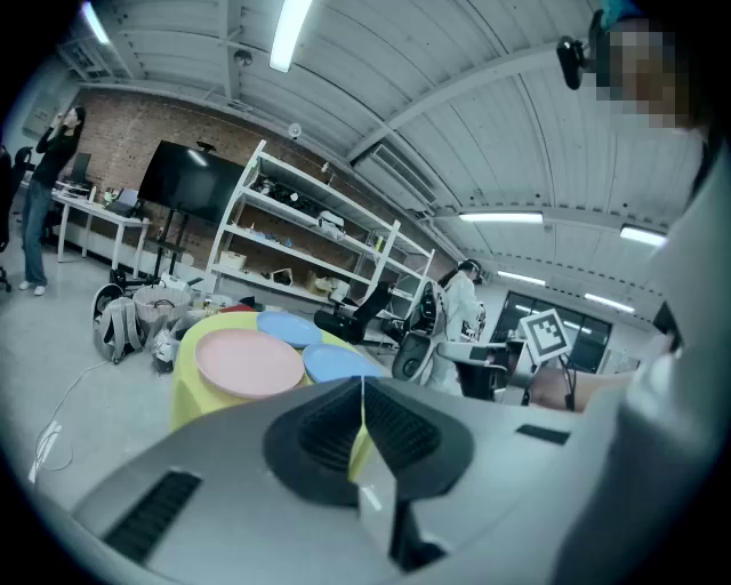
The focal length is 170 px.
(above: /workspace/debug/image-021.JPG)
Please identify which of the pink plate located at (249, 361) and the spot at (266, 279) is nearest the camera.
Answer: pink plate located at (249, 361)
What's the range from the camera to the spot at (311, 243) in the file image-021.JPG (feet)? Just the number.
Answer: 8.1
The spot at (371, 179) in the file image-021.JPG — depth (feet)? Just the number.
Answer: 8.0
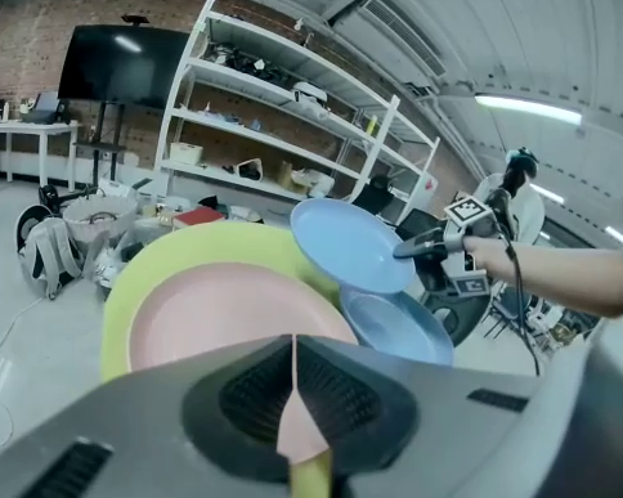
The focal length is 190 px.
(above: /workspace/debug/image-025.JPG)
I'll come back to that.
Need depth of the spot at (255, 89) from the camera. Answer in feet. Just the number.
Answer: 4.5
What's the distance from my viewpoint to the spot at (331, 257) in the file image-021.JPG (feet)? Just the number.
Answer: 8.8
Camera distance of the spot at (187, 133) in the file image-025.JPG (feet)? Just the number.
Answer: 5.3
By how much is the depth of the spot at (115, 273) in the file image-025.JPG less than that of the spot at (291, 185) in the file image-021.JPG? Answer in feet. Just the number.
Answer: 4.3
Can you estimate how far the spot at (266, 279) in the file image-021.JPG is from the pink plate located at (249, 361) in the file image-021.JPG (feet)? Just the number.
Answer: 5.6
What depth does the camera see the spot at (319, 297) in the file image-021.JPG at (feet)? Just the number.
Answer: 6.8
